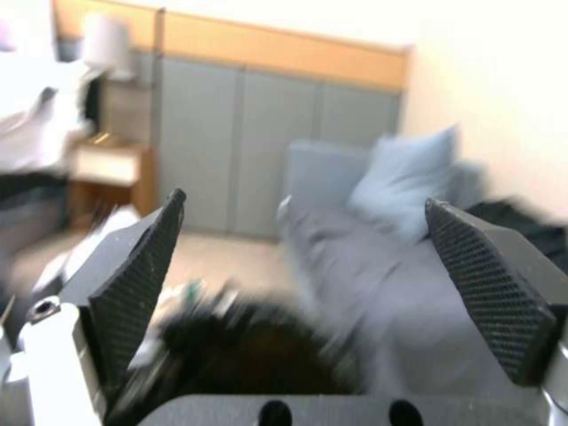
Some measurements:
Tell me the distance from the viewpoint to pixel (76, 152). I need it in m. Approximately 1.690 meters.
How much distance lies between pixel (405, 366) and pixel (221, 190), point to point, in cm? Approximately 160.0 centimeters.
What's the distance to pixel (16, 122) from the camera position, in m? Approximately 1.375 meters.
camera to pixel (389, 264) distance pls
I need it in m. Approximately 0.839 meters.
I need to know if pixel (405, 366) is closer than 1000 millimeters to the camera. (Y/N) Y.
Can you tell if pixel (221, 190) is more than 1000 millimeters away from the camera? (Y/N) Y.
